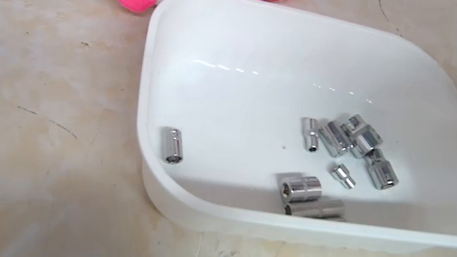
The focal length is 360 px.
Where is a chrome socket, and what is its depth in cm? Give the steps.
Pixel: (299, 188)
Edges: (280, 192), (321, 187)
Span in pixels = √((321 − 280)² + (192 − 187)²) = 41 px
Physical span ≈ 3.3 cm
Depth = focal length × physical span ÷ span in pixels = 360 × 3.3 ÷ 41 = 29.0 cm
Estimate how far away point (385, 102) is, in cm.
32.5
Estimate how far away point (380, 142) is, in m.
0.289
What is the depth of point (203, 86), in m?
0.299
